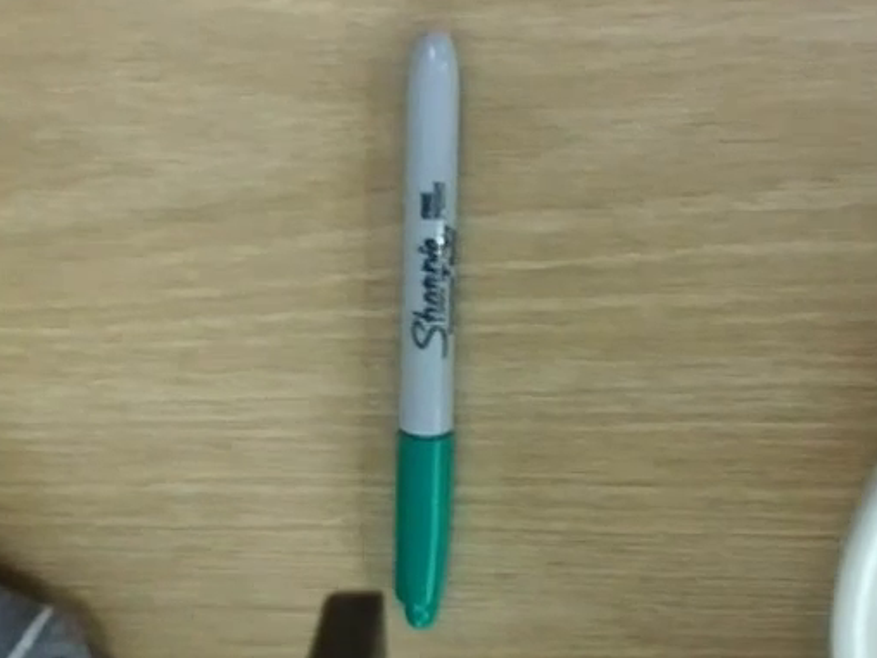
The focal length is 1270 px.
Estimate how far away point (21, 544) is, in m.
0.321
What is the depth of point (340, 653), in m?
0.137
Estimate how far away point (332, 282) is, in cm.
28.8
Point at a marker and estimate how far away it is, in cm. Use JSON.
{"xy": [432, 80], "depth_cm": 26.3}
